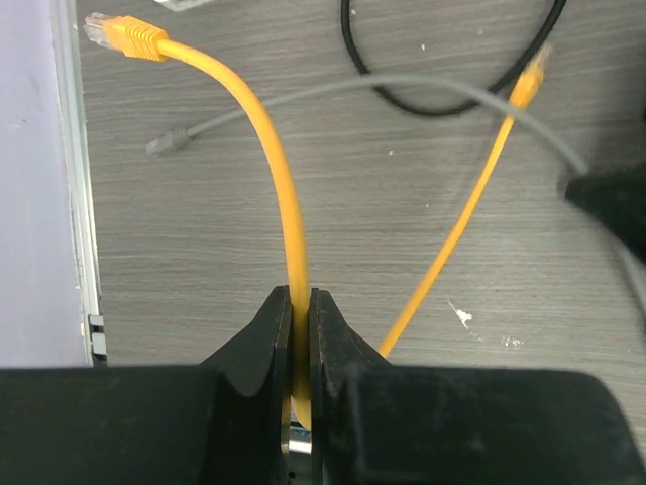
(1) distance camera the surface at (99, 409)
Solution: 3.1 cm from the camera.
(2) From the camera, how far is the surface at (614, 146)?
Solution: 27.6 cm from the camera.
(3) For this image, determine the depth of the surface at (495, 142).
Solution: About 29.2 cm from the camera.
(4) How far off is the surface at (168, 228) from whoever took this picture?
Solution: The depth is 37.0 cm.
